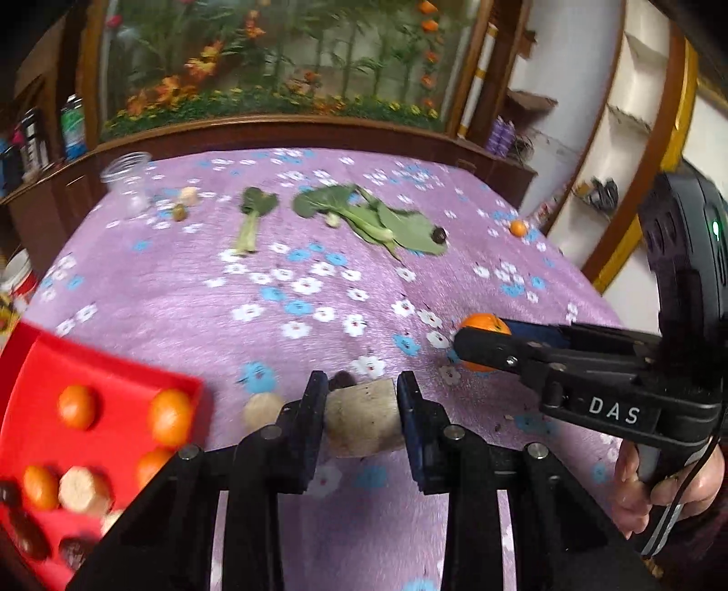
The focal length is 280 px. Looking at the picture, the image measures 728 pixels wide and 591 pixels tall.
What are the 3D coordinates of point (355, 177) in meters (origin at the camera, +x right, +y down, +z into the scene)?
(-0.015, -0.239, 0.480)

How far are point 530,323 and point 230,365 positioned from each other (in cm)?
21.2

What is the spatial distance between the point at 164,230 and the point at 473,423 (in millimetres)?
397

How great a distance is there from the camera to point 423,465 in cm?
6.9

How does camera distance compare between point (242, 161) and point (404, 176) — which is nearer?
point (242, 161)

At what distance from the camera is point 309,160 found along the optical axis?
499 mm

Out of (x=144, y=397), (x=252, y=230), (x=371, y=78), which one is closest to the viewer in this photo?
(x=144, y=397)

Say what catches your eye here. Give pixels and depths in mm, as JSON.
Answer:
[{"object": "pale beige chunk", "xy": [361, 416], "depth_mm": 102}, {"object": "purple flowered cloth", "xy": [318, 291], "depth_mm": 256}]

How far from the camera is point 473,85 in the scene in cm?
110.3

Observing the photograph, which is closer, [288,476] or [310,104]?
[288,476]

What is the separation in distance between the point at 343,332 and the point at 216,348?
0.342 feet

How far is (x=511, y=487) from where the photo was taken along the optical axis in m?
0.06

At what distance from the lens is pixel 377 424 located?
101 millimetres

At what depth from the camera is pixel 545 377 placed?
8.5 centimetres

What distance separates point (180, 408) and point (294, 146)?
1217 mm

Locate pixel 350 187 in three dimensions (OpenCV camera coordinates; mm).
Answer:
(-19, -178, 392)

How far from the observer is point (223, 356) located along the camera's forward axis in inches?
7.56

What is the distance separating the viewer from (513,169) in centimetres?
128.6
